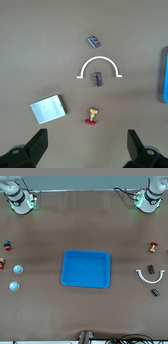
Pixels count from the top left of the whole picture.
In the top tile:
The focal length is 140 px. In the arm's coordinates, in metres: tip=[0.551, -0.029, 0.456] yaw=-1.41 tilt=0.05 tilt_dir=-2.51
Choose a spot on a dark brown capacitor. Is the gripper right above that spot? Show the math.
Dark brown capacitor: pixel (96, 78)
Where the gripper would land: (91, 85)
Error right in the image ≈ 0.025 m
Error up in the image ≈ 0.031 m
Image right, in the arm's axes = (cos(yaw), sin(yaw)) = (cos(-1.41), sin(-1.41)) = (0.160, -0.987)
Image up, in the arm's axes = (-sin(yaw), cos(yaw)) = (0.987, 0.160)
Move = error right × image right + error up × image up = 0.025 × (0.160, -0.987) + 0.031 × (0.987, 0.160) = (0.035, -0.020) m
New position = tip + move = (0.551, -0.029) + (0.035, -0.020) = (0.586, -0.049) m
Distance to move = √(0.035² + (-0.020)²) = 0.040 m
Lined up (within 0.02 m)? 0.040 ≥ 0.02, so no
